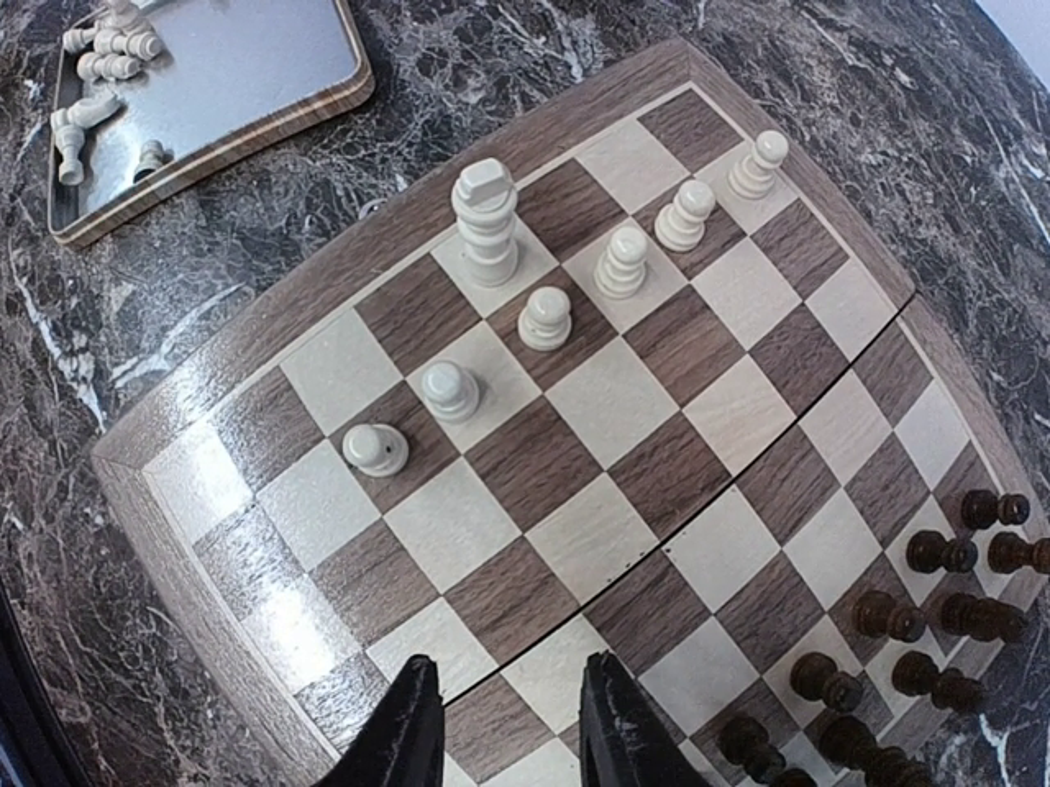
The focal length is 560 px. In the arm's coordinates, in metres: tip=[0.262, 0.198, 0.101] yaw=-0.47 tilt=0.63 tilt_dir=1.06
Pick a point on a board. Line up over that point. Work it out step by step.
Board: pixel (676, 492)
Where the gripper would land: (507, 611)
Offset right in the image ≈ 0.051 m
Offset up in the image ≈ 0.035 m
Image right, in the arm's axes = (cos(yaw), sin(yaw)) = (cos(-0.47), sin(-0.47)) = (0.892, -0.453)
Image up, in the arm's axes = (-sin(yaw), cos(yaw)) = (0.453, 0.892)
Move = offset right * image right + offset up * image up = 0.051 * (0.892, -0.453) + 0.035 * (0.453, 0.892) = (0.061, 0.008) m
New position = tip + move = (0.262, 0.198) + (0.061, 0.008) = (0.323, 0.206) m
Length of the move = sqrt(0.061^2 + 0.008^2) = 0.062 m
Lined up before the move (within 0.02 m)? 0.062 >= 0.02, so no
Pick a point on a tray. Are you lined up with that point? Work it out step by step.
Tray: pixel (250, 72)
Where the gripper would land: (507, 611)
Offset right in the image ≈ -0.122 m
Offset up in the image ≈ 0.227 m
Image right, in the arm's axes = (cos(yaw), sin(yaw)) = (cos(-0.47), sin(-0.47)) = (0.892, -0.453)
Image up, in the arm's axes = (-sin(yaw), cos(yaw)) = (0.453, 0.892)
Move = offset right * image right + offset up * image up = -0.122 * (0.892, -0.453) + 0.227 * (0.453, 0.892) = (-0.006, 0.258) m
New position = tip + move = (0.262, 0.198) + (-0.006, 0.258) = (0.256, 0.456) m
Length of the move = sqrt((-0.006)^2 + 0.258^2) = 0.258 m
Lined up (within 0.02 m)? 0.258 >= 0.02, so no
